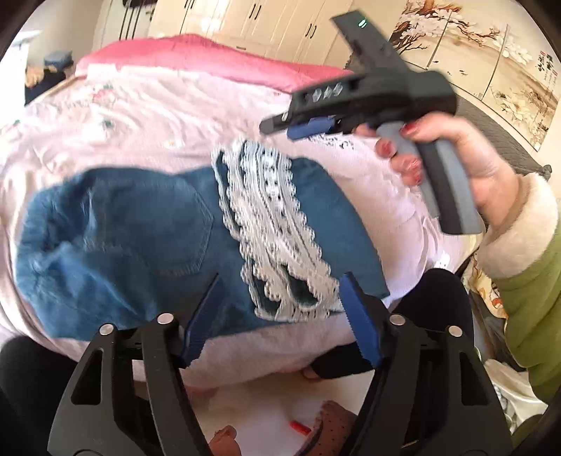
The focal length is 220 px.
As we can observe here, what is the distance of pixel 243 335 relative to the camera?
16.6 cm

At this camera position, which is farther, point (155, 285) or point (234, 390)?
point (234, 390)

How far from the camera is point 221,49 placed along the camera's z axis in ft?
2.082

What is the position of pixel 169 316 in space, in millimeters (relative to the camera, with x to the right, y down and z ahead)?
(-44, 37, 73)

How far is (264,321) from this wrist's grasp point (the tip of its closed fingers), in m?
0.060

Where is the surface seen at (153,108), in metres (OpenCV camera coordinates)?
(-0.258, -0.235, 0.339)

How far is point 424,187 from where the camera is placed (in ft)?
0.498

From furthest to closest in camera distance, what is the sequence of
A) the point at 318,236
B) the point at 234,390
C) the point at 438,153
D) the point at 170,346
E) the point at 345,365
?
the point at 234,390
the point at 345,365
the point at 318,236
the point at 438,153
the point at 170,346

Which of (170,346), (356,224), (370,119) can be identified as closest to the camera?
(170,346)

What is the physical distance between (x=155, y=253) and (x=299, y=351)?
169 mm

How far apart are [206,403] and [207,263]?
0.537 meters

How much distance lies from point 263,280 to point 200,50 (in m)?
0.877

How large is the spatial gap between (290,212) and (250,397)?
1.856ft

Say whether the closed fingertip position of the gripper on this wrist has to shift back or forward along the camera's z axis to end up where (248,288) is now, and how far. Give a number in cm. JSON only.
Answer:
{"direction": "forward", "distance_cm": 4.2}

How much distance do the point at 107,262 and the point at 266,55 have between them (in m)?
3.000

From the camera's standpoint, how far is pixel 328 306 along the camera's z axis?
0.169 meters

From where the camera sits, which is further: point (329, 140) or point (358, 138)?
point (358, 138)

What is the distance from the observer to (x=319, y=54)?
2.292 m

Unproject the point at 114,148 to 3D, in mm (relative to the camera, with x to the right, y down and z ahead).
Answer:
(-240, -109, 232)

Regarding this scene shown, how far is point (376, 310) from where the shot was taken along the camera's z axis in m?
0.081

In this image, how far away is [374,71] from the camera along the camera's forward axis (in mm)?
111

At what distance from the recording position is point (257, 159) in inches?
9.29

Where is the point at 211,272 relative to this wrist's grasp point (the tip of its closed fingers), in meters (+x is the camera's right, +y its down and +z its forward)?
(-0.055, 0.004, 0.035)

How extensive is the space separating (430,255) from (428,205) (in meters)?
0.256

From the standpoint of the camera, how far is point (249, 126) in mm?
411

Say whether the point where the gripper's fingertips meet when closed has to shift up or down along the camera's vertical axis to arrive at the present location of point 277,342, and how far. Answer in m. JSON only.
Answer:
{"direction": "down", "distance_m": 0.077}

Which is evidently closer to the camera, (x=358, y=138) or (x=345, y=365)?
(x=345, y=365)
